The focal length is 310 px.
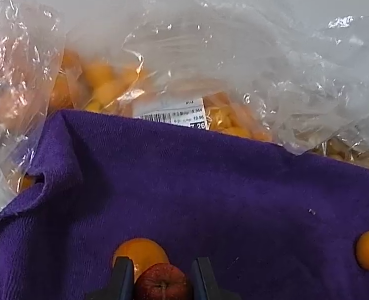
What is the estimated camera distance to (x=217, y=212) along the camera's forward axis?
8.58 inches

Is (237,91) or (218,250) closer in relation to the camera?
(218,250)

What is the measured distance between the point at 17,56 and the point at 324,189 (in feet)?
0.910

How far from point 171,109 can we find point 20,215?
14.0cm

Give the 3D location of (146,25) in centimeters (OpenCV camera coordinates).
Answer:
(-2.7, -9.6, 22.1)

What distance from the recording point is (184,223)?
0.203m

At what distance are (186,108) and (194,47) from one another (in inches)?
1.97

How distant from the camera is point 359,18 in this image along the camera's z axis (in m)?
0.233

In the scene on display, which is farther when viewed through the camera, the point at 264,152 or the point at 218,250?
the point at 264,152

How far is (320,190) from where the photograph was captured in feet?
0.860

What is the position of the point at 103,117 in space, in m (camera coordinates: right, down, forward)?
(-0.056, -0.023, 0.208)

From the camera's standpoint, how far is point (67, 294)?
14.5cm

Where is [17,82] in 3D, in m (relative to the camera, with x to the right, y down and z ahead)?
(-0.114, -0.050, 0.187)

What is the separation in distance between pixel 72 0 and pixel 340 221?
317mm

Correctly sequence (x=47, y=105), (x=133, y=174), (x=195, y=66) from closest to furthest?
(x=47, y=105) < (x=133, y=174) < (x=195, y=66)

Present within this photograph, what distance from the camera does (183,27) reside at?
0.751 feet

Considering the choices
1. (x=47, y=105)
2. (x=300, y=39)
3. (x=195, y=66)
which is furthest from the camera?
(x=300, y=39)

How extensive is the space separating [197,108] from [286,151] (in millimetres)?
81

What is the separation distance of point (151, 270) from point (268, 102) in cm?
19.5

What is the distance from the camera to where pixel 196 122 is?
24.0 centimetres

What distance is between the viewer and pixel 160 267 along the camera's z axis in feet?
0.349

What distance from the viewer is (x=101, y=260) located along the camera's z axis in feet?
0.547

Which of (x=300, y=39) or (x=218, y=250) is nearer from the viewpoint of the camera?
(x=218, y=250)
